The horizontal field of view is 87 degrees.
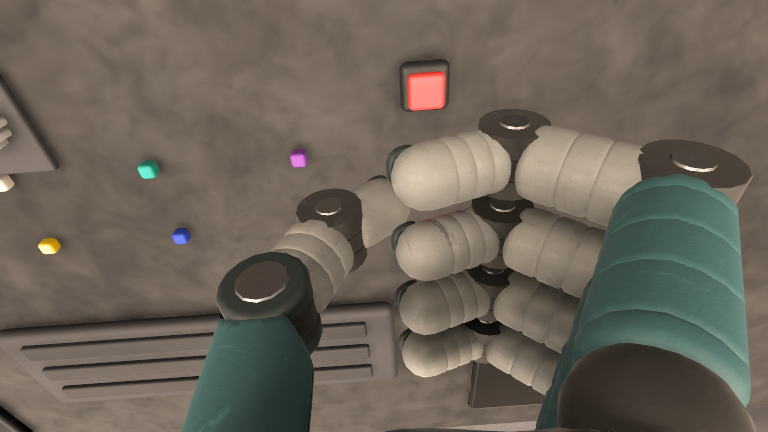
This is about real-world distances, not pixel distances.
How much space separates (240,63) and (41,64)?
0.134 meters

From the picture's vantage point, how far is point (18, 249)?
1.226 ft

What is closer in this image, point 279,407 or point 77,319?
point 279,407

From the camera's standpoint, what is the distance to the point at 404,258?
0.100 metres

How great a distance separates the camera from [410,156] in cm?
8.6

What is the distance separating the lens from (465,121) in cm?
31.3

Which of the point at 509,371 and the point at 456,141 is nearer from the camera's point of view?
the point at 456,141

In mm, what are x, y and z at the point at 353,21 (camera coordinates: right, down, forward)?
(-20, -128, 266)

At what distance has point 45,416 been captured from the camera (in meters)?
0.558

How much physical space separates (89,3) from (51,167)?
5.33 inches

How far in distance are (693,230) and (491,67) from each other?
0.256m

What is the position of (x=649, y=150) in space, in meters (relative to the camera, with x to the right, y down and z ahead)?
(0.051, -0.013, 0.077)

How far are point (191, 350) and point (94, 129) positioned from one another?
0.849 feet

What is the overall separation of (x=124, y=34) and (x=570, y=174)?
300 mm

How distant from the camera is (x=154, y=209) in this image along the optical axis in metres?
0.352

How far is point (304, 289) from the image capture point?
9.8cm

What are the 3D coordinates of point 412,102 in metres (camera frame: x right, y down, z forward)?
(0.020, -0.079, 0.281)

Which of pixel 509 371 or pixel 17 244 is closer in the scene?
pixel 509 371

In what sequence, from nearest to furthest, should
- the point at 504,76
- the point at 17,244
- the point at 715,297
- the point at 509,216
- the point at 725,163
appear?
the point at 715,297 < the point at 725,163 < the point at 509,216 < the point at 504,76 < the point at 17,244

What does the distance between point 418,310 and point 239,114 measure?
246 mm

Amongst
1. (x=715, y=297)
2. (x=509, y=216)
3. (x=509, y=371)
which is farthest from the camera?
(x=509, y=371)

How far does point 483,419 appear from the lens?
0.613 metres

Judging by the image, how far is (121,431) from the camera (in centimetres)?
59.2
